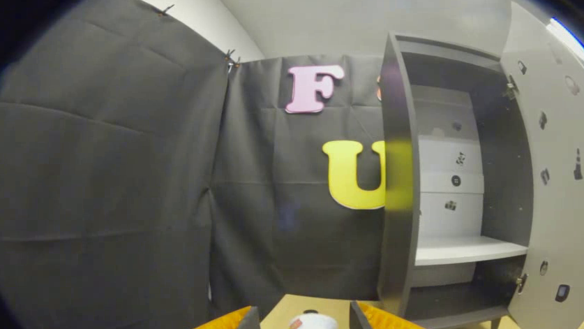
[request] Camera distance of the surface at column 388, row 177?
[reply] 0.677 meters
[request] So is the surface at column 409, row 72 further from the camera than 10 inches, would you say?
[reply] Yep
